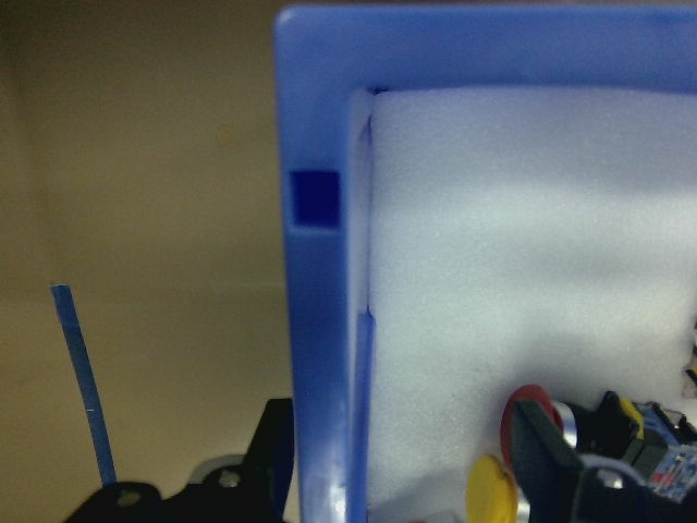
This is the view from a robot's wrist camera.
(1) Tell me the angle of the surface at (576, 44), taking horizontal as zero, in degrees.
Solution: 5 degrees
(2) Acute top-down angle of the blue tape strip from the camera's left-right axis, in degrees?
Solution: 88 degrees
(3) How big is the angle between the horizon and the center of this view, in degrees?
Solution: 70 degrees
